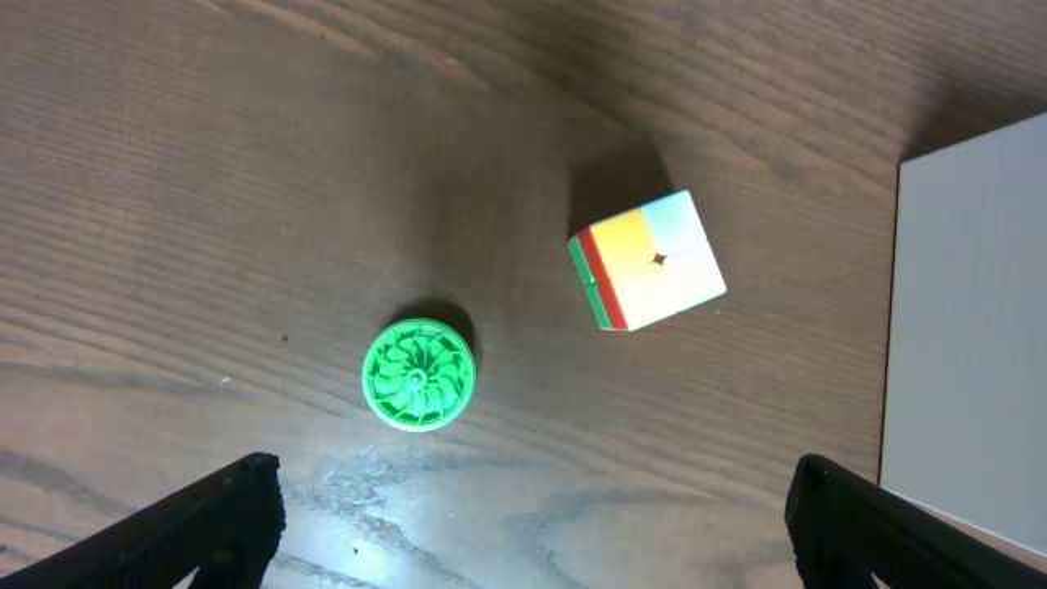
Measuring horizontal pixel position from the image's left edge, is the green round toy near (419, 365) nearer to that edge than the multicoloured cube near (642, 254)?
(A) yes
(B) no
A
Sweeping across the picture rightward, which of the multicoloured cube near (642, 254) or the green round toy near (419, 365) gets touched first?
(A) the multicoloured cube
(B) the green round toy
B
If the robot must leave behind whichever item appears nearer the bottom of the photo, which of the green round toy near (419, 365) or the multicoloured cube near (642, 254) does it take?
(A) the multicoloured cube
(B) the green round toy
A
